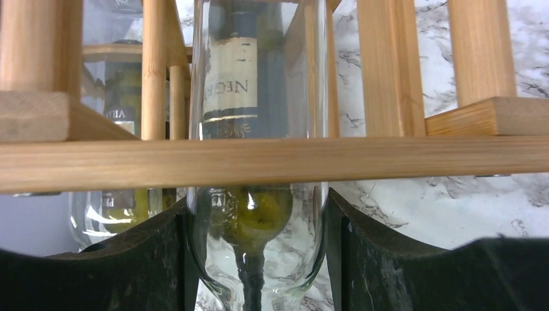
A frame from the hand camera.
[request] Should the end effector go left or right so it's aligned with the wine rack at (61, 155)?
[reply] left
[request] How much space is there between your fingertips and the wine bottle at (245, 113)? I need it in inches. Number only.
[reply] 2.4
